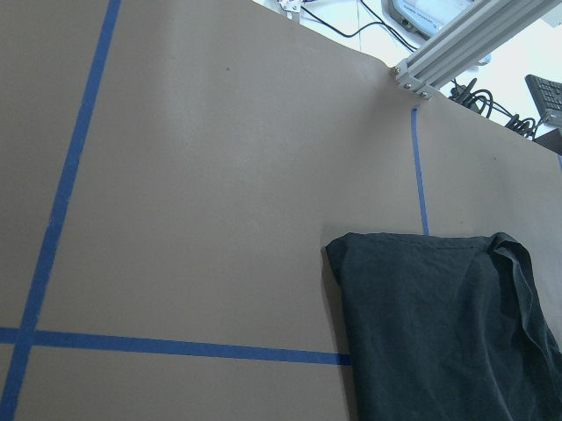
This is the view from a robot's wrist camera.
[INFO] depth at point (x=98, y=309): 29.6 cm
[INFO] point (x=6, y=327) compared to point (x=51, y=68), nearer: point (x=6, y=327)
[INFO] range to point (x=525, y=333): 51.9 cm
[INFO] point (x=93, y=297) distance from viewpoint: 29.7 cm
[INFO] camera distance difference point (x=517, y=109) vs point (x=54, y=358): 73.1 cm
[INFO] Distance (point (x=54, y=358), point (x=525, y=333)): 52.8 cm
